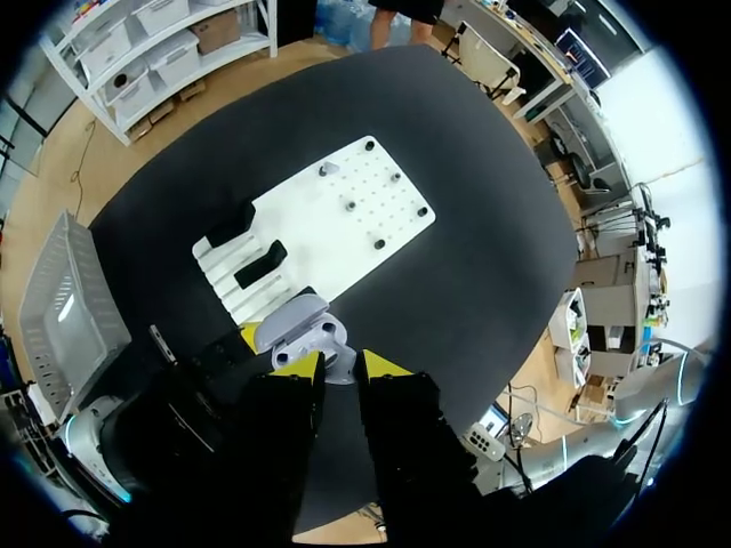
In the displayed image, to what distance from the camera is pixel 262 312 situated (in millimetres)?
269

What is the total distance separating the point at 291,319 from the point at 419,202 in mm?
264

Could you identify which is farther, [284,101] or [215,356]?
[284,101]

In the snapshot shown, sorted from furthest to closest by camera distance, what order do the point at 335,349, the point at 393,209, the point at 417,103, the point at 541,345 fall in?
the point at 541,345 → the point at 417,103 → the point at 393,209 → the point at 335,349

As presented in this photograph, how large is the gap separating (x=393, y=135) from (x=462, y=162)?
0.128 meters

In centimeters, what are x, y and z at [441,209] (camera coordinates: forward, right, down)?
(33.5, 13.5, -8.5)

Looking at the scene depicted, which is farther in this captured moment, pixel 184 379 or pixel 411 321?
pixel 411 321

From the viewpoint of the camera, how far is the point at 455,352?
0.317 meters

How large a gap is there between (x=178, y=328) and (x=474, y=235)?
17.63 inches

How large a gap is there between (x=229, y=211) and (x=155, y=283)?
145mm

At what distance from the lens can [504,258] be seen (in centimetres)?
35.1

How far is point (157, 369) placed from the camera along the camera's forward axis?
9.20 inches

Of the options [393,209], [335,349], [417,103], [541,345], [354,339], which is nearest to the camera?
[335,349]

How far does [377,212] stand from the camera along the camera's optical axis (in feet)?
1.012

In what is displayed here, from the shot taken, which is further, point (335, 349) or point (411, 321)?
point (411, 321)

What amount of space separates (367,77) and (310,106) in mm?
139

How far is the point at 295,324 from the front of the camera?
124mm

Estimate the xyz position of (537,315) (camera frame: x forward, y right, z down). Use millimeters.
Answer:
(358, 361, 95)

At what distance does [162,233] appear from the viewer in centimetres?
25.7

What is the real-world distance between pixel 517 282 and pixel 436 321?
18.7 centimetres

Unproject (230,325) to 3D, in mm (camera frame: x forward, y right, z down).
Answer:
(265, -148, 73)

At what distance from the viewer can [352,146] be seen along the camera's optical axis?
0.312m

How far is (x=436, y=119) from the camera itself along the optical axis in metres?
0.358
